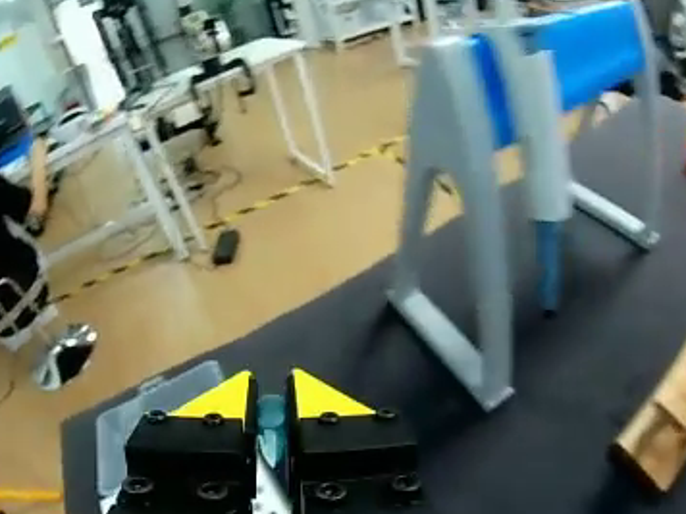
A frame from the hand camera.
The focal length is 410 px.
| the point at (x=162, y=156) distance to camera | 152.7 centimeters |
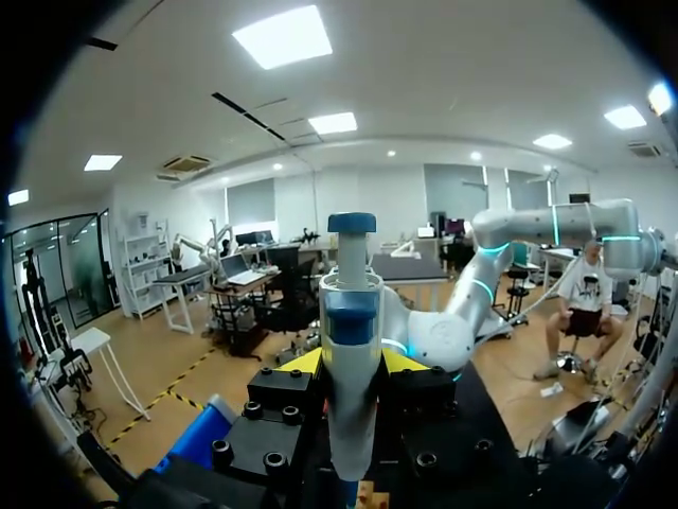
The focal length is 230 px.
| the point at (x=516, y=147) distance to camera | 292.5 centimeters |
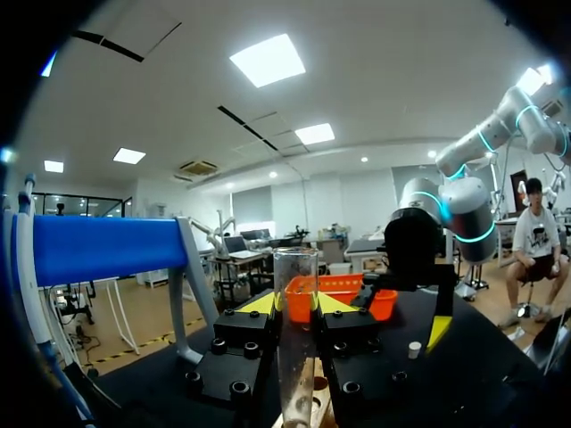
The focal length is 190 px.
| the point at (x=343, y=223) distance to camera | 509.9 centimeters |
